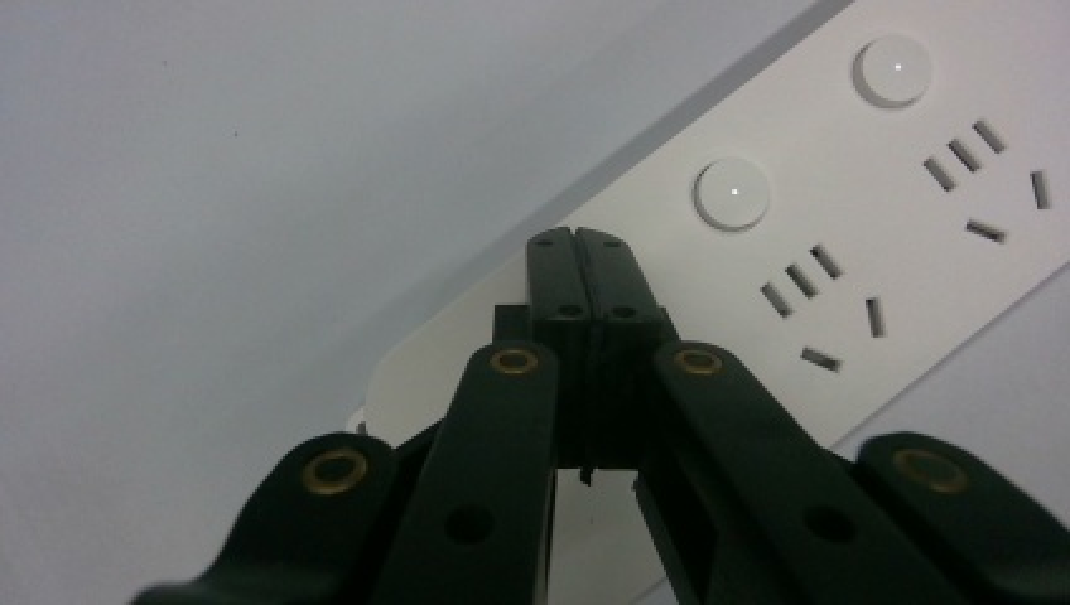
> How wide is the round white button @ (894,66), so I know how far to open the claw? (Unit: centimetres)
1.5
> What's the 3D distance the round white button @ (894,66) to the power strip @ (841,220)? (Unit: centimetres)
3.3
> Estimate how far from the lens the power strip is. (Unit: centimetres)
10.8
